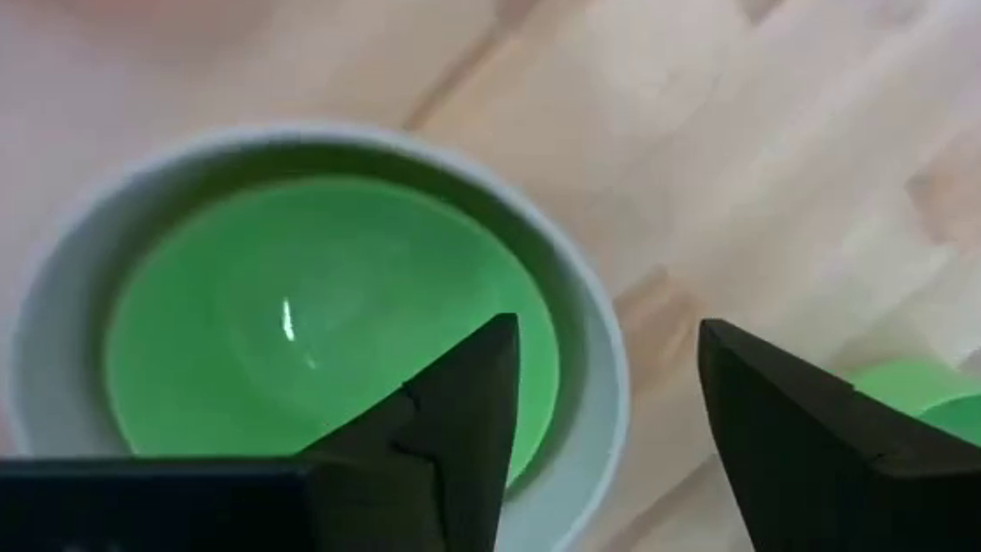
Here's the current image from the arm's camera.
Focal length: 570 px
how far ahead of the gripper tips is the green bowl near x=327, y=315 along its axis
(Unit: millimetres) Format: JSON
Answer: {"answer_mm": 84}
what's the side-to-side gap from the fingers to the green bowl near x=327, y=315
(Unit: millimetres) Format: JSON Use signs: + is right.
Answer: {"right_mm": -93}
